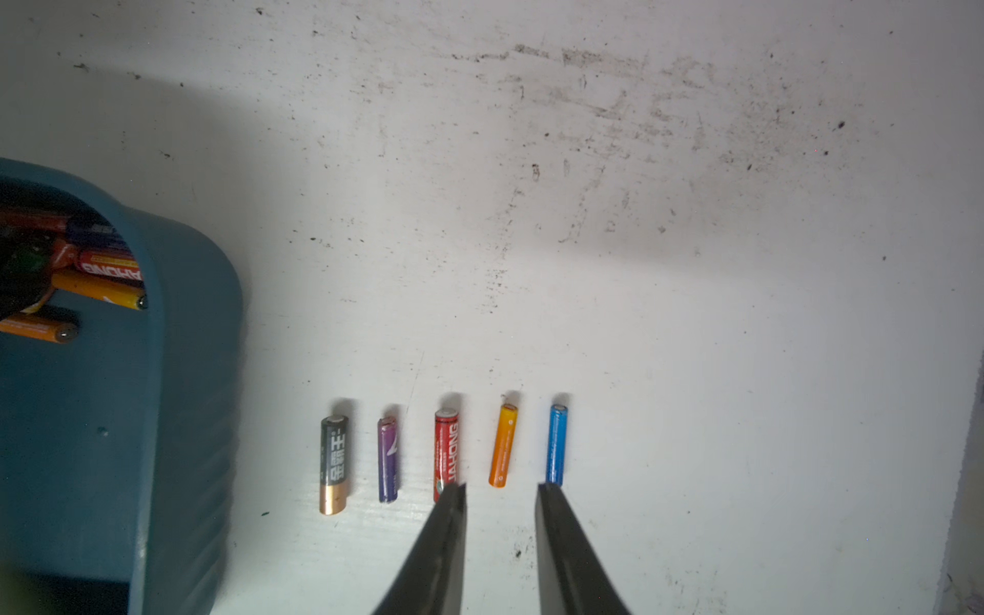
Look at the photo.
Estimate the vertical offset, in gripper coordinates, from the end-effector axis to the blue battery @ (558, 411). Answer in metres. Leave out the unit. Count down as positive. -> 0.051
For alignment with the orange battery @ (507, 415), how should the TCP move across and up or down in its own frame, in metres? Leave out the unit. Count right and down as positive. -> (0.007, 0.051)
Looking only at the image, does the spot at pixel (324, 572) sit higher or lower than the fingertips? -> Lower.
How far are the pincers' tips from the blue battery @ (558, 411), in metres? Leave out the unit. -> 0.110
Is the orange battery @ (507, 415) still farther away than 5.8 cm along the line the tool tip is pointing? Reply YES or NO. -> YES.
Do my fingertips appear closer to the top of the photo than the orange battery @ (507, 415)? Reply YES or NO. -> NO.
